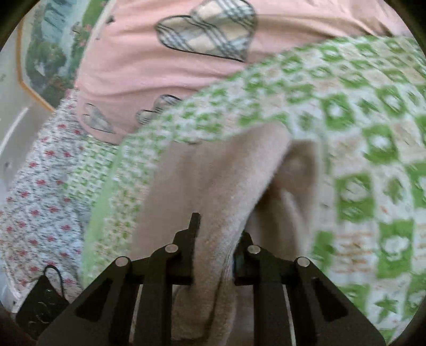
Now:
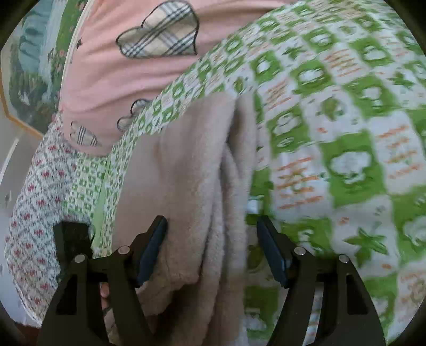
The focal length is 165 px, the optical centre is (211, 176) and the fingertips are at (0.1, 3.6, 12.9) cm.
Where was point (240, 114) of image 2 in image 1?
[312, 163]
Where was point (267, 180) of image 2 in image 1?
[328, 244]
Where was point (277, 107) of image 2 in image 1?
[346, 166]
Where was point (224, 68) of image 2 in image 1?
[284, 93]
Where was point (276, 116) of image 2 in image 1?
[344, 177]
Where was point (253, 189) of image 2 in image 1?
[313, 249]
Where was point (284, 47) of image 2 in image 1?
[357, 96]
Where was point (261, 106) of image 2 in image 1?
[327, 157]
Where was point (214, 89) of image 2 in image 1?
[274, 116]
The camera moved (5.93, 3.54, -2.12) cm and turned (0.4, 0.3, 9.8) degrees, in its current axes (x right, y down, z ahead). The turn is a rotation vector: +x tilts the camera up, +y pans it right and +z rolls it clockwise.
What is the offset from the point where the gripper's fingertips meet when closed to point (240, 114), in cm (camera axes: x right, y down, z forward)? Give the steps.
Match in image 1: (312, 163)
Lens distortion: too large to triangulate
Estimated depth ≈ 14.6 cm
Right of the camera ≈ 2.7 cm
Down from the camera ≈ -5.8 cm
Offset = (right, down, depth) − fingertips = (2.7, -5.8, 14.6) − (0.1, 3.6, 12.9) = (2.6, -9.4, 1.7) cm
Between the fingers? no
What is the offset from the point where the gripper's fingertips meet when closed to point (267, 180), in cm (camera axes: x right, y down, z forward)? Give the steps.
Match in image 1: (328, 244)
Lens distortion: too large to triangulate
Estimated depth ≈ 12.0 cm
Right of the camera = (x − centre x) × depth ÷ focal length = (267 − 211) × 12.0 ÷ 165 = 4.1 cm
Down from the camera = (y − centre y) × depth ÷ focal length = (180 − 176) × 12.0 ÷ 165 = 0.3 cm
Offset = (right, down, depth) − fingertips = (4.1, 0.3, 12.0) − (0.1, 3.6, 12.9) = (4.0, -3.3, -0.9) cm
Between the fingers? no
